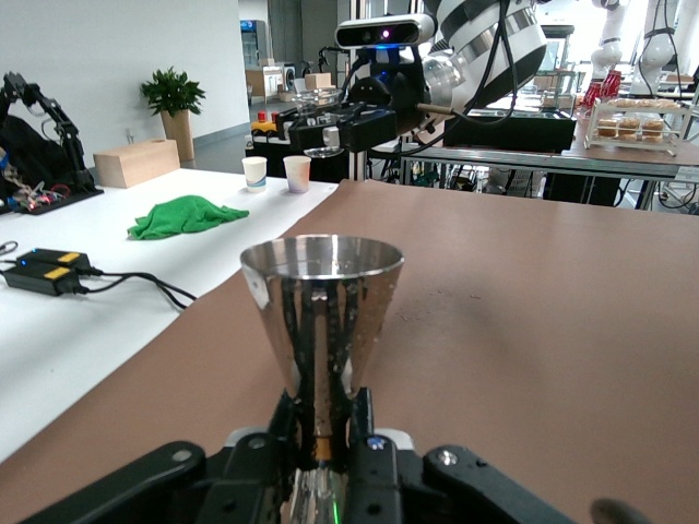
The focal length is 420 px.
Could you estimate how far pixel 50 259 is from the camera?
2.332ft

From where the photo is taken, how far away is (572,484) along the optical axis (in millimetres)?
374

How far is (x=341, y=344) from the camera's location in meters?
0.113

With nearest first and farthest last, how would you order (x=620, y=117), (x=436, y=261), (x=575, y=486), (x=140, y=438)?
(x=575, y=486), (x=140, y=438), (x=436, y=261), (x=620, y=117)

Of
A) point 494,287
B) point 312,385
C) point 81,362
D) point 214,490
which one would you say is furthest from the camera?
point 494,287

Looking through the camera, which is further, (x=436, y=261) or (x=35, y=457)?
(x=436, y=261)

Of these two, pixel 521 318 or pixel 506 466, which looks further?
pixel 521 318

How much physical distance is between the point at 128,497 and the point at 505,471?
1.227 feet

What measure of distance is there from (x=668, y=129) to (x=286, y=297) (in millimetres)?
2065

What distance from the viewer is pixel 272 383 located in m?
0.483

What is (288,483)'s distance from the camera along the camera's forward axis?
130mm

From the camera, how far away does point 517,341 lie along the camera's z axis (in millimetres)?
562

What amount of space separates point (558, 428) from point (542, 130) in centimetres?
145.2

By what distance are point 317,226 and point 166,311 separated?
14.97 inches

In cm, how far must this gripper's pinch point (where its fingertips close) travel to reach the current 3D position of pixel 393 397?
31.9

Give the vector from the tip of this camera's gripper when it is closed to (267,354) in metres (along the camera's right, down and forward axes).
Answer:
(-0.097, 0.047, 0.365)

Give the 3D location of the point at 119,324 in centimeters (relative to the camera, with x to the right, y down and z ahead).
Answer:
(-33.2, 8.3, 59.8)

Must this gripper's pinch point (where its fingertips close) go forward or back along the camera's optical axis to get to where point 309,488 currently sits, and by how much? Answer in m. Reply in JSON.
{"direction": "back", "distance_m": 0.035}

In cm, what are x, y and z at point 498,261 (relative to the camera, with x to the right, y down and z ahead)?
(26.7, -1.0, 77.6)

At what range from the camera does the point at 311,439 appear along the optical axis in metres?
0.131

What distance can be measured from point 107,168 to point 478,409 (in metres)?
1.165

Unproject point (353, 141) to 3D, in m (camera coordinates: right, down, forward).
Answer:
(0.000, -0.122, 0.411)

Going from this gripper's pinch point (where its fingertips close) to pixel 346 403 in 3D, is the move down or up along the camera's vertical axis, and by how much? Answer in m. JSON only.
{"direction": "up", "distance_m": 0.021}

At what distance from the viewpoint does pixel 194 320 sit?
23.35 inches

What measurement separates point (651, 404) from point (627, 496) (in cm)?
14.0

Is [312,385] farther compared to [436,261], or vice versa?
[436,261]

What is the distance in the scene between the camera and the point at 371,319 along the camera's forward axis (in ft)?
0.376
